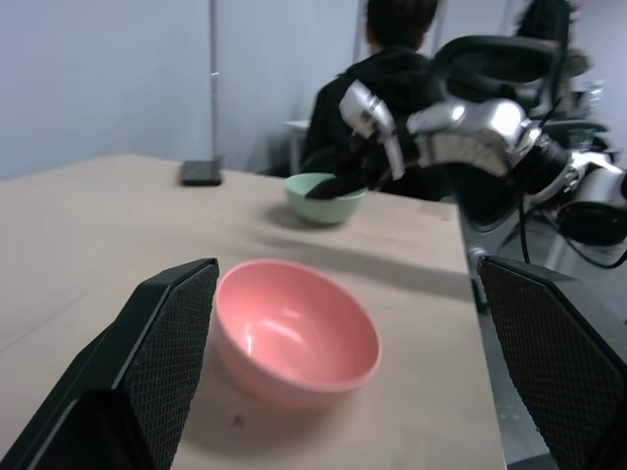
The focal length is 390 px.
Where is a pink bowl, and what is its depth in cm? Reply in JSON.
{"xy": [299, 343], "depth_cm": 34.2}
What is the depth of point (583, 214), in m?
0.380
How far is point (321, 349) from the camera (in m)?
0.332
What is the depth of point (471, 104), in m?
0.418
